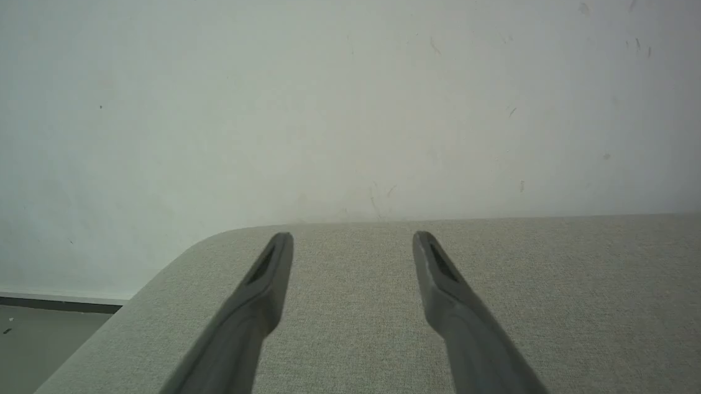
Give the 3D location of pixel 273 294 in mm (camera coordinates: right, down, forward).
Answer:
(-21, 26, 83)

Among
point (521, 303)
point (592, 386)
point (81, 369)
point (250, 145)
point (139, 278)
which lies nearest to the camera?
point (592, 386)

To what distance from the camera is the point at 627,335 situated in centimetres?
20.5

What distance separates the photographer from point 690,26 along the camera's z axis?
363 millimetres

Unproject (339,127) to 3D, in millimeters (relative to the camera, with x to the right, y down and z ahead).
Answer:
(-20, -122, 541)

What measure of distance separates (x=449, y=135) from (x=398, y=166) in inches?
4.12

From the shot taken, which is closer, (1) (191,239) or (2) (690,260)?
(2) (690,260)

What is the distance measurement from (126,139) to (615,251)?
2.727 feet

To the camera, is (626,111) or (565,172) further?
(565,172)

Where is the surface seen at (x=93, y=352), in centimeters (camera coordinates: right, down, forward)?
(-27.0, 16.3, 32.2)

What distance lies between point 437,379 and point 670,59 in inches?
21.06

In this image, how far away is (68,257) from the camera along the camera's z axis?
0.900m

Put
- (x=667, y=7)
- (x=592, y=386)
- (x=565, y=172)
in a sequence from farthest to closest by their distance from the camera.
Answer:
1. (x=565, y=172)
2. (x=667, y=7)
3. (x=592, y=386)

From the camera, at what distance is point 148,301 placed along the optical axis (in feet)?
1.228

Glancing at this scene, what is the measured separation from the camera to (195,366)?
60mm

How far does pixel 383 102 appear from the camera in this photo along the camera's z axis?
50.3 centimetres

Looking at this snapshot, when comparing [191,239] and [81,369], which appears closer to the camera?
[81,369]

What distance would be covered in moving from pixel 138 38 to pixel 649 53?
0.803m

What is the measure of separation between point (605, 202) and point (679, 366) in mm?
416

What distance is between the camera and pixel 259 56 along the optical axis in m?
0.508

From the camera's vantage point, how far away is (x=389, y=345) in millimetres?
243

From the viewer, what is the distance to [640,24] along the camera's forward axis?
0.376 meters

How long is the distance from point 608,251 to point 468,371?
0.323 metres
